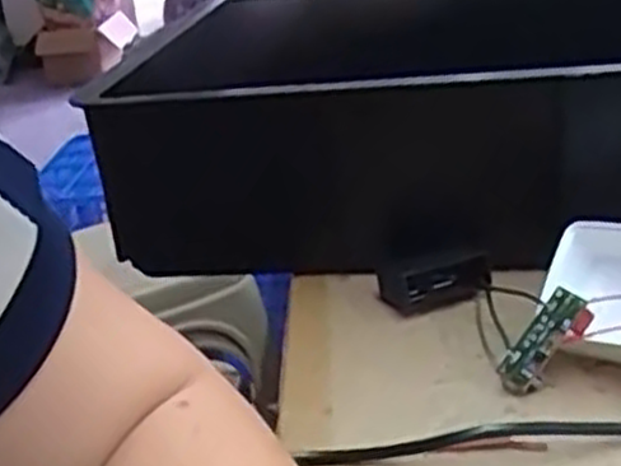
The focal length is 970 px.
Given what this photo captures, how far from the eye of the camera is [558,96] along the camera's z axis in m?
0.461

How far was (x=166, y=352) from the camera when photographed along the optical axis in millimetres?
266

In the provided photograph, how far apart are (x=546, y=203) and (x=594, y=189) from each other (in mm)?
26

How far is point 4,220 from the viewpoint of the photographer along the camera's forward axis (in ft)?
0.747

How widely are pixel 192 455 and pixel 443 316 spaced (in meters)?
0.243

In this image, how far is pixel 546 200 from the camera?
0.483 m

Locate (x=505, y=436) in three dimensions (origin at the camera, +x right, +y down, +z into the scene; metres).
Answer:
(0.072, 0.075, 0.359)

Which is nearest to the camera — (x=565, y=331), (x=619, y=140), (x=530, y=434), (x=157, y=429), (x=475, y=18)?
(x=157, y=429)

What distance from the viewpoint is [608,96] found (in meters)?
0.460

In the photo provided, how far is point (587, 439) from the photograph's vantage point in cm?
35.8

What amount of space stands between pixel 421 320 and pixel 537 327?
0.244 ft

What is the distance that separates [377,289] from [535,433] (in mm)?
150

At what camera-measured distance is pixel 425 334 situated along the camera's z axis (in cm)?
45.3

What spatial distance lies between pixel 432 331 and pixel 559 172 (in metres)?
0.100

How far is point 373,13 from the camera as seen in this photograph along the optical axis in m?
0.764

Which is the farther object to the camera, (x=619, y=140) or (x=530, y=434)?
(x=619, y=140)

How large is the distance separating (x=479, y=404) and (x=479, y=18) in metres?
0.412

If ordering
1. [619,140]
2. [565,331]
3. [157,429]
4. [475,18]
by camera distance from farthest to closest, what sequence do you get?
[475,18] → [619,140] → [565,331] → [157,429]

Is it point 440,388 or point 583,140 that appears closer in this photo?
point 440,388

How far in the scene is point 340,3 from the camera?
2.542 ft

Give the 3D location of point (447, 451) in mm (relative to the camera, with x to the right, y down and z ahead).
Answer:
(51, 82, 363)

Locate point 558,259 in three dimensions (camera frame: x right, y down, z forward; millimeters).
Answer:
(112, 12, 440)

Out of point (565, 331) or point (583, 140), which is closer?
point (565, 331)
